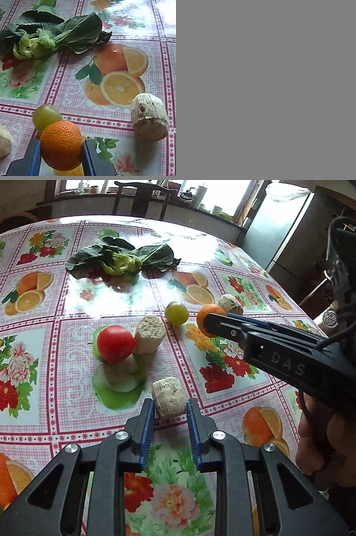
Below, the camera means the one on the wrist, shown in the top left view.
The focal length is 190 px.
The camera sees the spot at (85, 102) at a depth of 193 millimeters.
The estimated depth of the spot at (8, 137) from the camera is 153 millimeters.
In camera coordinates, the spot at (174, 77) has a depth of 199 millimeters.
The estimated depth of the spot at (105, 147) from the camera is 159 millimeters.
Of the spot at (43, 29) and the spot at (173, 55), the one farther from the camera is the spot at (43, 29).
